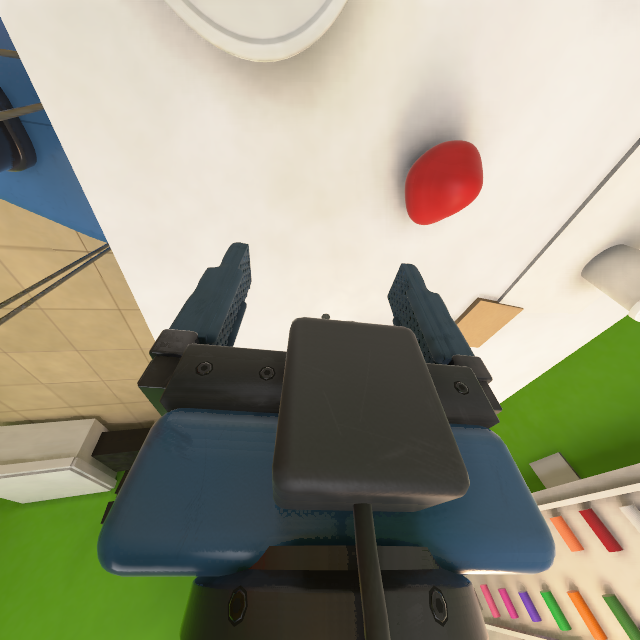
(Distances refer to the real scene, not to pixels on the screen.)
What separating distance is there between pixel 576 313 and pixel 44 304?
1794mm

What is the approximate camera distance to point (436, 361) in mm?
100

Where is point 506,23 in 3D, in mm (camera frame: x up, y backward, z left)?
(200, -159, -126)

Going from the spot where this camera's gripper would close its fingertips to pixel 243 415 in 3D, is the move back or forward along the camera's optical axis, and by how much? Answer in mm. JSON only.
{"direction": "back", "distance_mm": 95}

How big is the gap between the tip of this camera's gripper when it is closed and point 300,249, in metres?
0.106

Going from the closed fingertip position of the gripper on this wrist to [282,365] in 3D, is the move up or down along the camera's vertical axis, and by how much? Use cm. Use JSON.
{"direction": "down", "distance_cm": 4.5}

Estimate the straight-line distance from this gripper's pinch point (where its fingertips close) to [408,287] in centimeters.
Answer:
5.4

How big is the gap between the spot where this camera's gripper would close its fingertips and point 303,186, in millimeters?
102

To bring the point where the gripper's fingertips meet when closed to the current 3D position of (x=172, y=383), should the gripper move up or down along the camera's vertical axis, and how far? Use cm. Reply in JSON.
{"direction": "down", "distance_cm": 4.9}

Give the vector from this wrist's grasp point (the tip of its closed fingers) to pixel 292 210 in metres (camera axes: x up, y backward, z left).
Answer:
(0.071, -0.065, 0.028)

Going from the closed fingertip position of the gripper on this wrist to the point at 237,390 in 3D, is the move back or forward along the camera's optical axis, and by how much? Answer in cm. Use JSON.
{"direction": "back", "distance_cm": 9.1}

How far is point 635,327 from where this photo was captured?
0.788 m

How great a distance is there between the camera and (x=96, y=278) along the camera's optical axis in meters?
0.999

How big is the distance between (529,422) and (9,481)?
2908mm

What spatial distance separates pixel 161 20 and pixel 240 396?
217 mm

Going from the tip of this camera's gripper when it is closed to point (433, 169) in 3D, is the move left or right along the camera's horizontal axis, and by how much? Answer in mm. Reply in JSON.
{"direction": "right", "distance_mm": 83}

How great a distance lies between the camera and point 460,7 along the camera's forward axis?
15.0 cm

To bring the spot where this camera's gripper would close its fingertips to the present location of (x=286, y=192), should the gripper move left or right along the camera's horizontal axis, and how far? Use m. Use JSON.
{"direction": "left", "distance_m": 0.032}

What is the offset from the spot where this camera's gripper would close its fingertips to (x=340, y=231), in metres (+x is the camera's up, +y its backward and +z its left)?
(0.060, -0.087, -0.018)

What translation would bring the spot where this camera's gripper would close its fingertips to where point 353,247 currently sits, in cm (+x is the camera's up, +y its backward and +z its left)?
(4.8, -10.3, -3.4)
